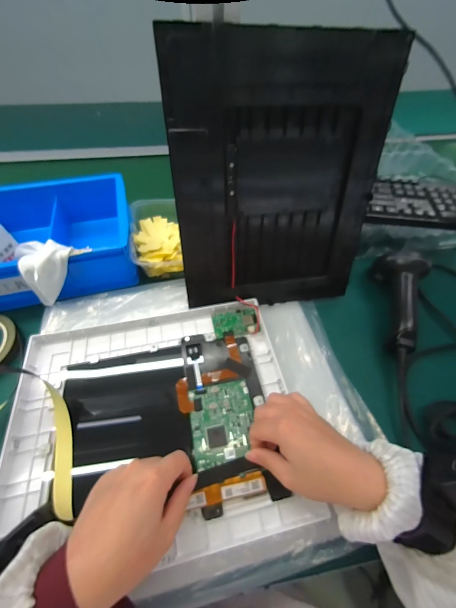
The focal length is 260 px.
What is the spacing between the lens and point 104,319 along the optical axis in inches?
14.34

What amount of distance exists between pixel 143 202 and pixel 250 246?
0.246 meters

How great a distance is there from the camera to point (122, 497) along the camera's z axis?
19.0cm

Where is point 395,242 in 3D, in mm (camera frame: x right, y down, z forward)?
(301, -111, 460)

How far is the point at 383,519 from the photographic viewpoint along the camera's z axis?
182 millimetres

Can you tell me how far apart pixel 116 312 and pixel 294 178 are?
0.967 feet

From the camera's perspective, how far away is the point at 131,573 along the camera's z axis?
16.8cm

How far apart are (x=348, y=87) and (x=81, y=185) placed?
0.470 metres

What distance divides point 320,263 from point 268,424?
0.230 metres

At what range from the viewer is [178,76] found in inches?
8.79

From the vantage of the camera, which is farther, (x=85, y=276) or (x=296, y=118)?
(x=85, y=276)

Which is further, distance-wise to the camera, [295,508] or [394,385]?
[394,385]

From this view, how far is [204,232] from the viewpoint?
30.6 centimetres

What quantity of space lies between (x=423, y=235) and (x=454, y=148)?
0.773 feet

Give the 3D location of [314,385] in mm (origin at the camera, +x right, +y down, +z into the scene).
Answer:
(108, 101, 319)

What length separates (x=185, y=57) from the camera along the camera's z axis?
21.6 cm

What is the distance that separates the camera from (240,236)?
32.3 cm

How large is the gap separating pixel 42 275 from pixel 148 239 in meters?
0.164

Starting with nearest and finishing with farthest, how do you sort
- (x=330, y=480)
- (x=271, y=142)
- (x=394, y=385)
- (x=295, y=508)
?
(x=330, y=480), (x=295, y=508), (x=271, y=142), (x=394, y=385)

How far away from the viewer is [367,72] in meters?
0.252

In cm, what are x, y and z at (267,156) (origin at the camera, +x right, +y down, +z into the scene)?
(4.3, -16.1, 27.9)

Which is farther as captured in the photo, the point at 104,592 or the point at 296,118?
the point at 296,118

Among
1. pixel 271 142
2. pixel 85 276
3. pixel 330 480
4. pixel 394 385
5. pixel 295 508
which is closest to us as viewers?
pixel 330 480
